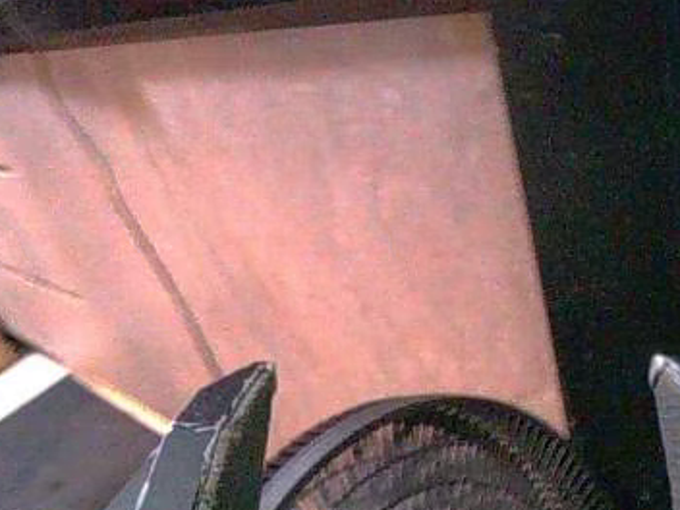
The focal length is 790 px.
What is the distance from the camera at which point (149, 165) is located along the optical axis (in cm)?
89.4

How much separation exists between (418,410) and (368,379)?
0.362 metres

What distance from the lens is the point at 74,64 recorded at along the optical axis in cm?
89.4

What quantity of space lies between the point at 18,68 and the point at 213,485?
3.377 feet

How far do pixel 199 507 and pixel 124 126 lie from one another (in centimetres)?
85.5

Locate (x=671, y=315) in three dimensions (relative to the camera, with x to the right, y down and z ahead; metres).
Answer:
(0.173, 0.032, 0.409)

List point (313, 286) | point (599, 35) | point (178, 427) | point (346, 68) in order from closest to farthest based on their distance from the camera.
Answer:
1. point (178, 427)
2. point (599, 35)
3. point (346, 68)
4. point (313, 286)

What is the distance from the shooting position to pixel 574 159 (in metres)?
0.393

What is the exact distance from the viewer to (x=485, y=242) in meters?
0.560

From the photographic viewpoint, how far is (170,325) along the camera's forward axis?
1.145 metres

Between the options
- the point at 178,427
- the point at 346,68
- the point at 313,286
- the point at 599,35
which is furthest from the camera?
the point at 313,286

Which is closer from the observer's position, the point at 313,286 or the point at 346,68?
the point at 346,68

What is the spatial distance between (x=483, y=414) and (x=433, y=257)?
6.79 inches

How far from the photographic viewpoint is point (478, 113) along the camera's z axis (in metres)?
0.497

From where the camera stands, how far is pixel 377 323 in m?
0.730

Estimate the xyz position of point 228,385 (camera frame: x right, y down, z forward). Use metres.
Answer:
(-0.014, 0.016, 0.097)

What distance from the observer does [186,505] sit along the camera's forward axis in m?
0.076

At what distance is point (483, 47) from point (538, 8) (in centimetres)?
10.8

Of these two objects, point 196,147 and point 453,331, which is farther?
point 196,147

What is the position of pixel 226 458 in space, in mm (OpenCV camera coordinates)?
(-12, 22, 84)

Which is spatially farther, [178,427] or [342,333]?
[342,333]

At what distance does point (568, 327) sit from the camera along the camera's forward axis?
1.508 feet
